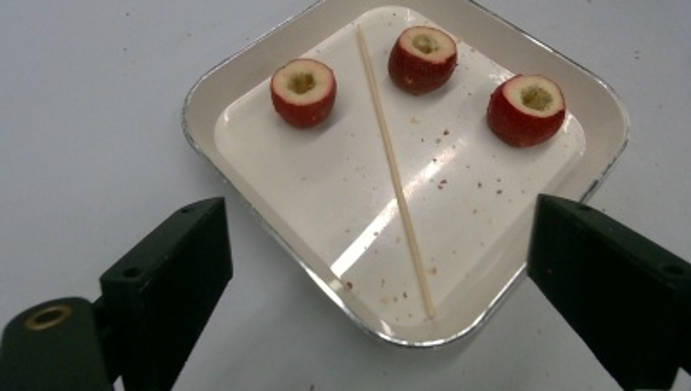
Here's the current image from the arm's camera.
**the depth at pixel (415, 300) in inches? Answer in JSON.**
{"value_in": 5.5}

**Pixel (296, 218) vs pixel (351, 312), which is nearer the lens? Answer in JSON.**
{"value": "pixel (351, 312)"}

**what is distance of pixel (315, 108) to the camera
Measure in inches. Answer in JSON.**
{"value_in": 6.2}

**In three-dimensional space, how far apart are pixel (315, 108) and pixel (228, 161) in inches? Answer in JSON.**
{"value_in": 1.8}

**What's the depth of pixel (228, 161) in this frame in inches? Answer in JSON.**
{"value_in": 6.5}

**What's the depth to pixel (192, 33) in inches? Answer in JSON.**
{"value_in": 8.0}

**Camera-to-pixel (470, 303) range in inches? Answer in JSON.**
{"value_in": 5.3}

